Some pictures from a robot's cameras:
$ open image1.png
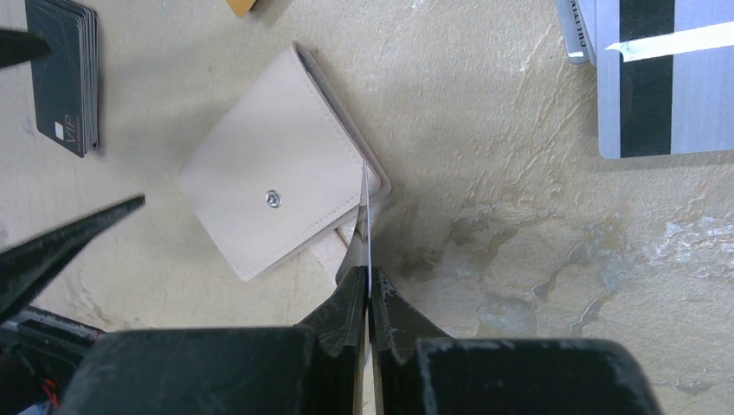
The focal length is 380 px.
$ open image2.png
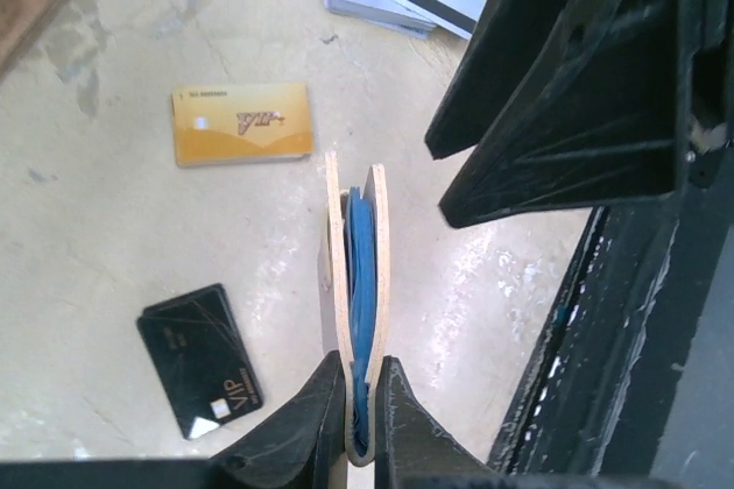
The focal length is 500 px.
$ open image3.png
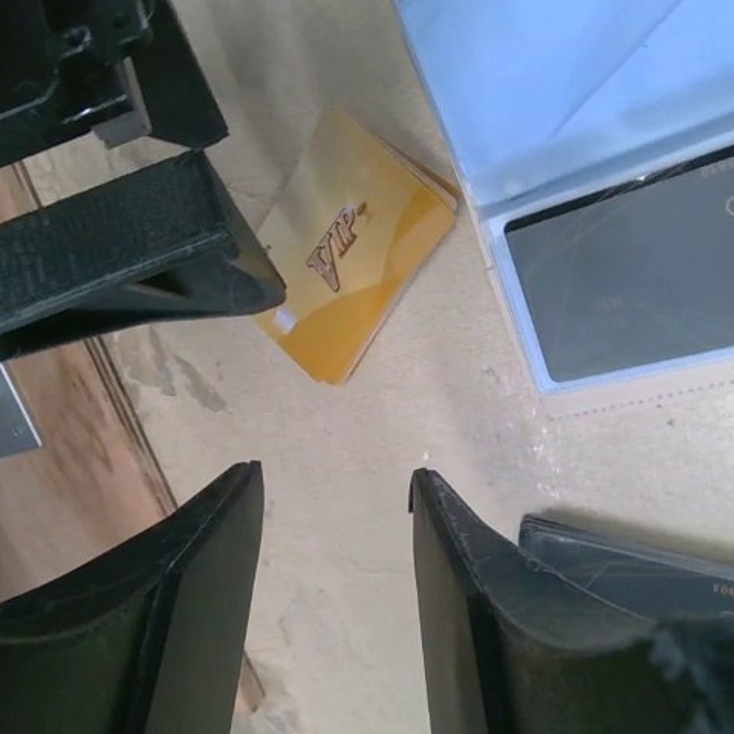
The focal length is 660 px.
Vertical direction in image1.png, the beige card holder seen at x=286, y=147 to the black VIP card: up.
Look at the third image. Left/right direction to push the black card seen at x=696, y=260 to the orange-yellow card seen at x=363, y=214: left.
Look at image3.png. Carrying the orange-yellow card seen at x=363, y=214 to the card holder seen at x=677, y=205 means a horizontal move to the right in the frame.
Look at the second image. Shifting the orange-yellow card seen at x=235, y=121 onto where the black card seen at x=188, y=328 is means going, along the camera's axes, 2.4cm left, 14.4cm down and 2.4cm back.
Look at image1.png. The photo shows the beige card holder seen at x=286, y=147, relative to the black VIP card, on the right.
